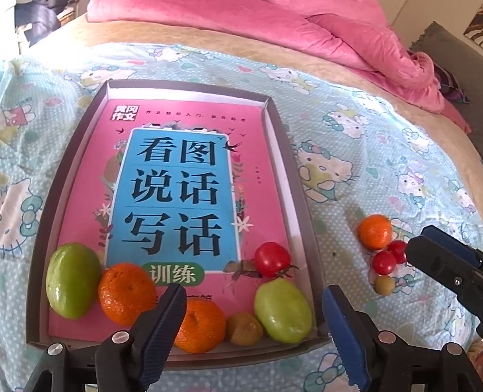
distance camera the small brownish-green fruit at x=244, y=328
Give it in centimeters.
Estimated at 14.7 cm.
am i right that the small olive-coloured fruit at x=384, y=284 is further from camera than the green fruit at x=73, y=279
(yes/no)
Yes.
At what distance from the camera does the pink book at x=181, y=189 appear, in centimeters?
It's about 22.6 cm away.
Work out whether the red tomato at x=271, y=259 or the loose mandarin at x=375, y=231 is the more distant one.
the loose mandarin
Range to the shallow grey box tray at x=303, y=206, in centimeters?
Somewhere near 22.1 cm.
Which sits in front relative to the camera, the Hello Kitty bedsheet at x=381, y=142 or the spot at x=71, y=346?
The spot at x=71, y=346, I think.
